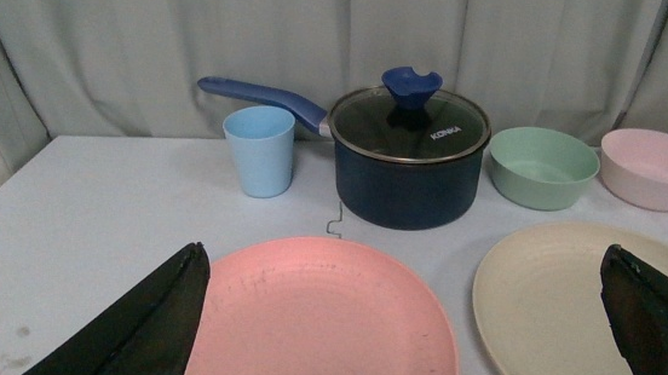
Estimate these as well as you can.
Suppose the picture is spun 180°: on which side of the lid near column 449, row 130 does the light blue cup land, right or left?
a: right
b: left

a

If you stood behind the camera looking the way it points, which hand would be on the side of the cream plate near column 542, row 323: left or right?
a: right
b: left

a

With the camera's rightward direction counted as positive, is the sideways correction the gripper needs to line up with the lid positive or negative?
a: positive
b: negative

a

